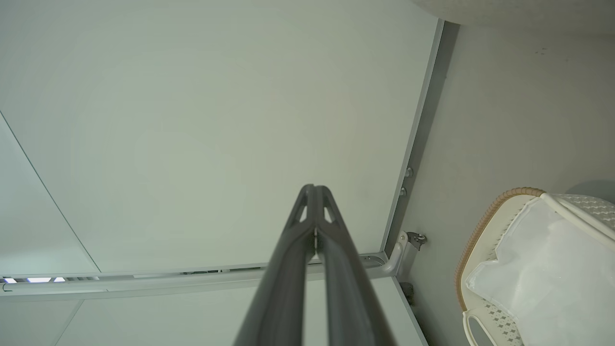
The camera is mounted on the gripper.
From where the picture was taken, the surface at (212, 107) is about 67.0 cm away.
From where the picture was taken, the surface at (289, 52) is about 63.4 cm away.
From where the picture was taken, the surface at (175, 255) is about 95.1 cm away.
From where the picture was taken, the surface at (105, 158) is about 69.1 cm away.
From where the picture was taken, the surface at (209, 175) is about 77.5 cm away.
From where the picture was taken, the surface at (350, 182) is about 88.3 cm away.
